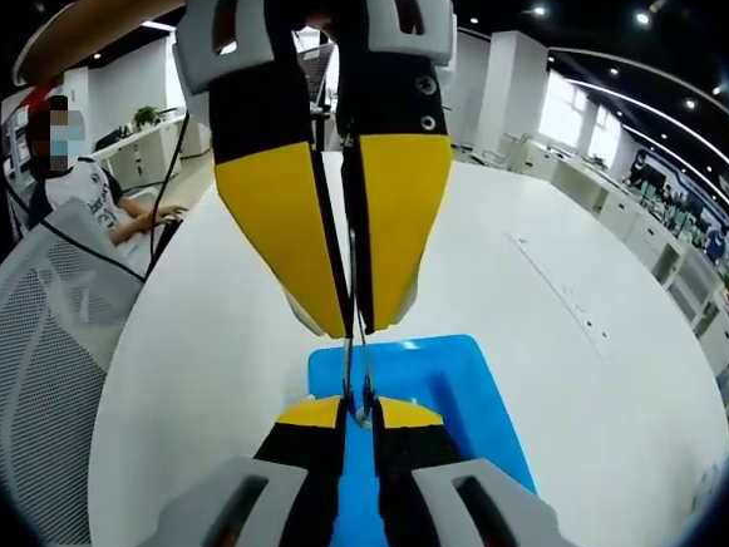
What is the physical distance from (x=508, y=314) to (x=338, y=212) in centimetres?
29.7

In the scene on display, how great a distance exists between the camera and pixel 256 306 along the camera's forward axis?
0.26m

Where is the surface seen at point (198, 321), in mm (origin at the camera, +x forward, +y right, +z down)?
(230, -169, 48)

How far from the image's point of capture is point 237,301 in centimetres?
25.8

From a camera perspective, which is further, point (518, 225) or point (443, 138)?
point (518, 225)

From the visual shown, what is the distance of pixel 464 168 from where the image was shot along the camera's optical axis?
754 millimetres

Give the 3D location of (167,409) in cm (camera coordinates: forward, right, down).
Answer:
(15.4, -16.4, 11.2)

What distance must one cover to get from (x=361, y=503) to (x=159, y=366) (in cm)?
20.8

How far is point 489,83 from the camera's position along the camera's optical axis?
9.692 feet

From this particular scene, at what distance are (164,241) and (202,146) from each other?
374.2 cm

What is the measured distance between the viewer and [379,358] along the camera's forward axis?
0.570ft

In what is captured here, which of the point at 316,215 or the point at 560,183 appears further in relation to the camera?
the point at 560,183

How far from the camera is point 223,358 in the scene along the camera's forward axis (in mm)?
205

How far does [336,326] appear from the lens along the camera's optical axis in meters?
0.07

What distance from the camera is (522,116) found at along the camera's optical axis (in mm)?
3032

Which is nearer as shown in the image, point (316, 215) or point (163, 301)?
point (316, 215)

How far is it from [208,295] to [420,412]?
0.26 metres

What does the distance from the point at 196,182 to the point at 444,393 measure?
10.488ft

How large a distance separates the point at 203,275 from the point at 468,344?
0.29m

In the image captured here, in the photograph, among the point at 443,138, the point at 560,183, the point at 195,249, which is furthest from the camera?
the point at 560,183

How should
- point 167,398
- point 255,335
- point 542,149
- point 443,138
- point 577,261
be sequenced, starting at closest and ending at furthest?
point 443,138 < point 167,398 < point 255,335 < point 577,261 < point 542,149

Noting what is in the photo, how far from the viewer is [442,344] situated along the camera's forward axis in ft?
0.59

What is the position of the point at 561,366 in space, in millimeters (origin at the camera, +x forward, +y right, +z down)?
(222, 219, 102)
